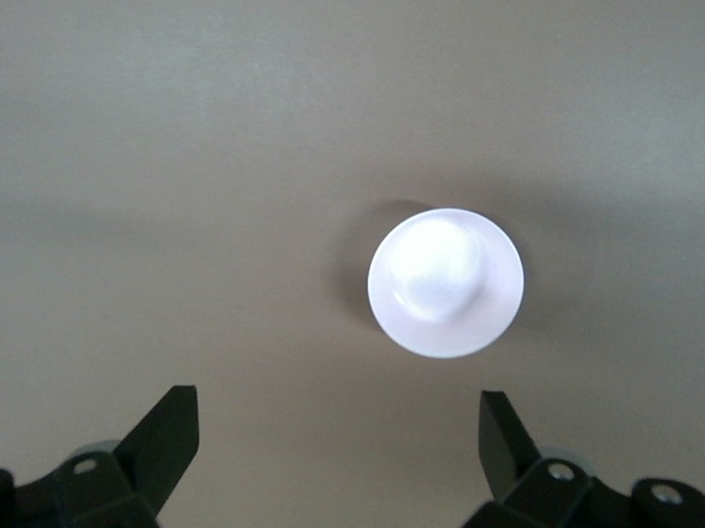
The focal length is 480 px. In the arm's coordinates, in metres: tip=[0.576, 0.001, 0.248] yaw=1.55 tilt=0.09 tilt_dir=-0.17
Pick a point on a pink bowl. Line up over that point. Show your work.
Pink bowl: pixel (446, 283)
Going straight down, the gripper lands at: (360, 259)
Offset right in the picture ≈ 0.072 m
Offset up in the picture ≈ -0.020 m
Picture right, in the arm's axes = (cos(yaw), sin(yaw)) = (cos(1.55), sin(1.55)) = (0.021, 1.000)
Picture up, in the arm's axes = (-sin(yaw), cos(yaw)) = (-1.000, 0.021)
Move = offset right × picture right + offset up × picture up = 0.072 × (0.021, 1.000) + (-0.020) × (-1.000, 0.021) = (0.022, 0.072) m
Target = tip + move = (0.576, 0.001) + (0.022, 0.072) = (0.598, 0.073) m
Distance to move = √(0.022² + 0.072²) = 0.075 m
Lined up already (within 0.02 m)? 0.075 ≥ 0.02, so no
